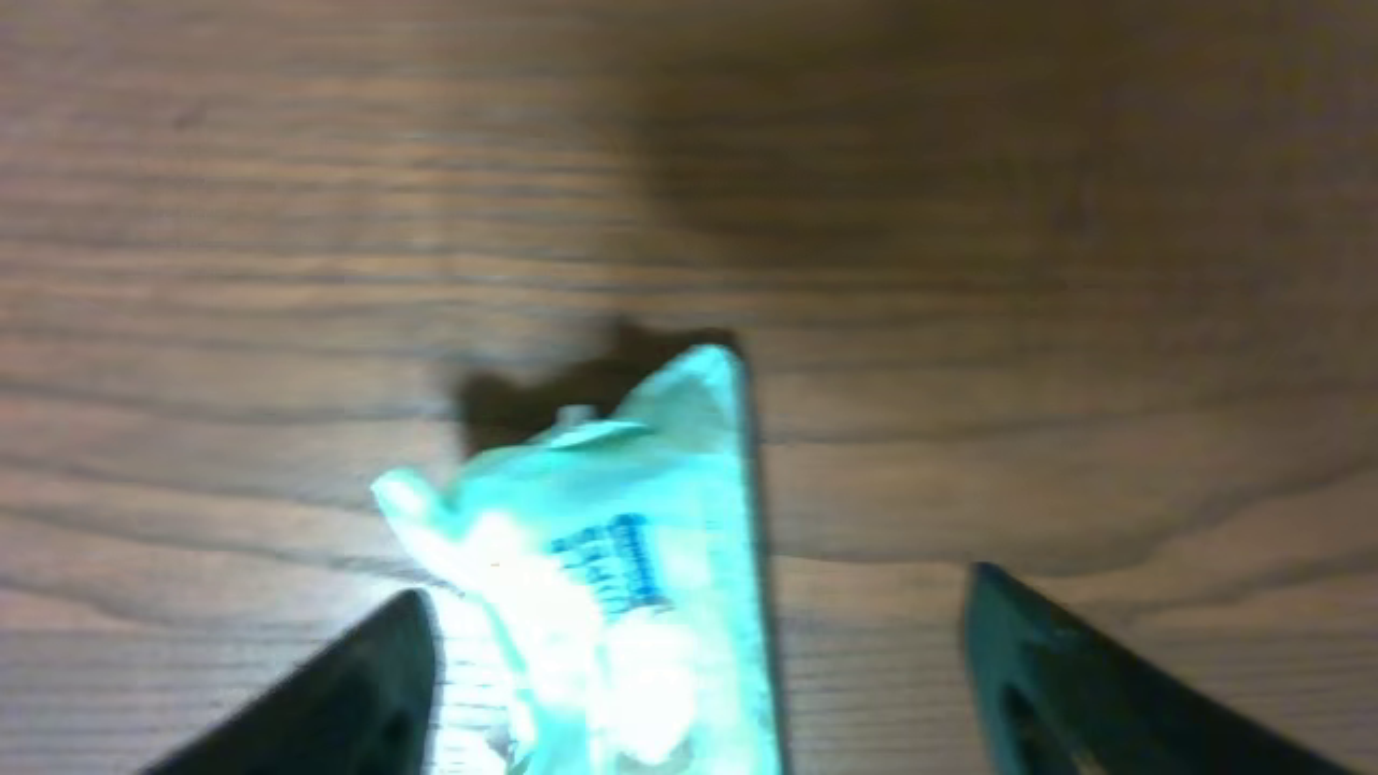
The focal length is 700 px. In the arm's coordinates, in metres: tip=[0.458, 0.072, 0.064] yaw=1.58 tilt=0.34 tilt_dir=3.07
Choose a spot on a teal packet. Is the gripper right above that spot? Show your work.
Teal packet: pixel (586, 530)
Going straight down, the gripper lands at: (676, 543)
Error right in the picture: about -0.017 m
Error up in the picture: about 0.004 m
Picture right, in the arm's axes = (cos(yaw), sin(yaw)) = (cos(1.58), sin(1.58)) = (-0.009, 1.000)
Picture up, in the arm's axes = (-sin(yaw), cos(yaw)) = (-1.000, -0.009)
Move = error right * picture right + error up * picture up = -0.017 * (-0.009, 1.000) + 0.004 * (-1.000, -0.009) = (-0.004, -0.017) m
Target = tip + move = (0.458, 0.072) + (-0.004, -0.017) = (0.454, 0.055) m
Distance to move = sqrt((-0.004)^2 + (-0.017)^2) = 0.017 m
Lined up (within 0.02 m)? 0.017 < 0.02, so yes
